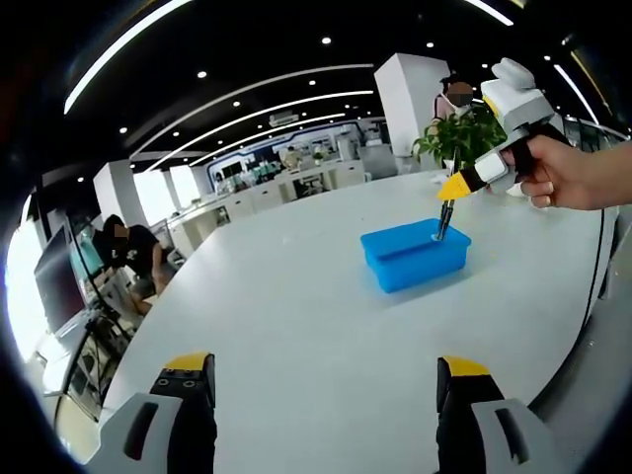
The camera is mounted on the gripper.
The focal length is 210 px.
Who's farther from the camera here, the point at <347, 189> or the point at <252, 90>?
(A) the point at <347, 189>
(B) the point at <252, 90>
(B) the point at <252, 90>
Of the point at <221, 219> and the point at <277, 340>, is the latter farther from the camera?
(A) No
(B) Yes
(A) No
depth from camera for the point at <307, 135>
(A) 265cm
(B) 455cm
(B) 455cm
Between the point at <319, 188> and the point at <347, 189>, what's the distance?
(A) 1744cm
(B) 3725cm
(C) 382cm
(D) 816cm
(C) 382cm
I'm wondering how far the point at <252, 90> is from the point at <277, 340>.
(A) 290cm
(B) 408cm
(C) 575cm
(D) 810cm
(B) 408cm
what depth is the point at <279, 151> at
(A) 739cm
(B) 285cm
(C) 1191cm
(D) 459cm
(D) 459cm
